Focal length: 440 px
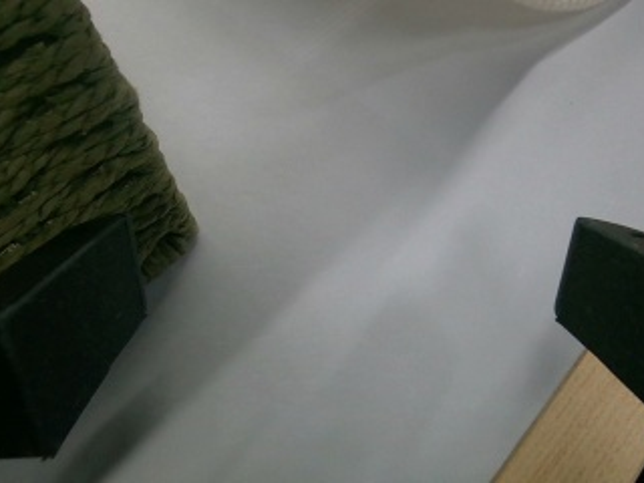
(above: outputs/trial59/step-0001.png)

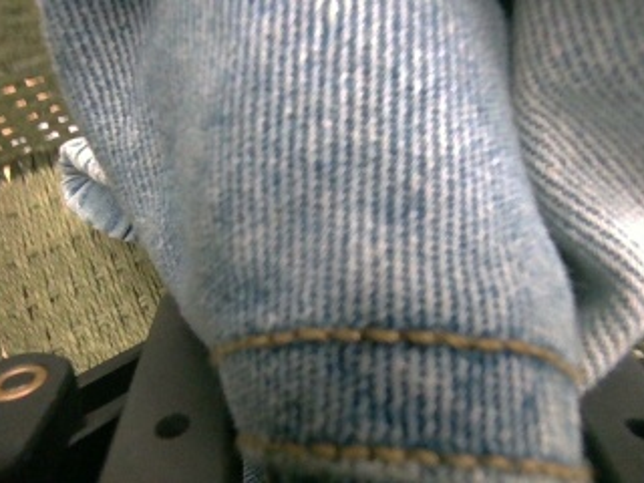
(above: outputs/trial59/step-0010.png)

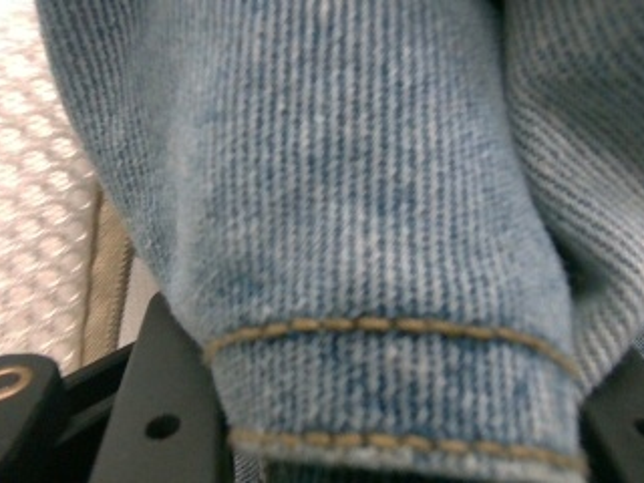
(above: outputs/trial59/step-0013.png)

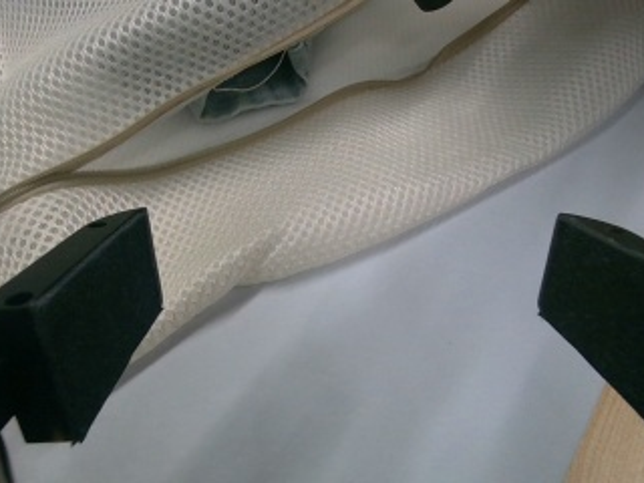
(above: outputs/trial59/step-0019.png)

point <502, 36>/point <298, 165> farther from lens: Point <502, 36>.
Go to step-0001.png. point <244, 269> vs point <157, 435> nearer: Point <157, 435>.
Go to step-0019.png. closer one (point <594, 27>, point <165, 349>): Point <165, 349>.
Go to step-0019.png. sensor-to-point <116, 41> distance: 15 cm.
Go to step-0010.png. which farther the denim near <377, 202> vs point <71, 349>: Point <71, 349>.
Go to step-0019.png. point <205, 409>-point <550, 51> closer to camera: Point <205, 409>.
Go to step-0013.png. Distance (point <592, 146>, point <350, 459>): 5 cm.
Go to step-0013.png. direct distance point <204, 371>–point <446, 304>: 4 cm.
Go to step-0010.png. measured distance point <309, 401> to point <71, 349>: 19 cm.
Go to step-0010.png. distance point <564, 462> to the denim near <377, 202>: 4 cm.
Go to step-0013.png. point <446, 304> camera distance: 5 cm.
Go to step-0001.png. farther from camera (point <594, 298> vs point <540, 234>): Point <540, 234>.
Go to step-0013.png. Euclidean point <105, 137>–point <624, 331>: 8 cm.
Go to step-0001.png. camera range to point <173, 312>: 12 cm.
